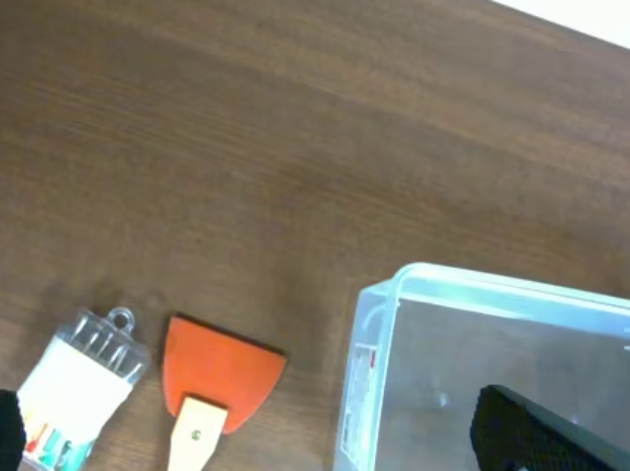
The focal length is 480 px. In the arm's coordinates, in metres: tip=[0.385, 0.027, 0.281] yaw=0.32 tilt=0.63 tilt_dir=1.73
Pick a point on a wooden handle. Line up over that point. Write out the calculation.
Wooden handle: pixel (199, 424)
Spot straight below the gripper: (209, 348)
Gap right in the picture ≈ -0.006 m
Gap up in the picture ≈ -0.056 m
Picture right, in the arm's axes = (cos(yaw), sin(yaw)) = (cos(0.32), sin(0.32)) = (0.949, 0.315)
Picture up, in the arm's axes = (-sin(yaw), cos(yaw)) = (-0.315, 0.949)
Move = gap right × picture right + gap up × picture up = -0.006 × (0.949, 0.315) + (-0.056) × (-0.315, 0.949) = (0.012, -0.055) m
Goal = tip + move = (0.385, 0.027) + (0.012, -0.055) = (0.397, -0.028) m
Length of the move = √(0.012² + (-0.055)²) = 0.056 m
Lined up already (within 0.02 m)? 0.056 ≥ 0.02, so no
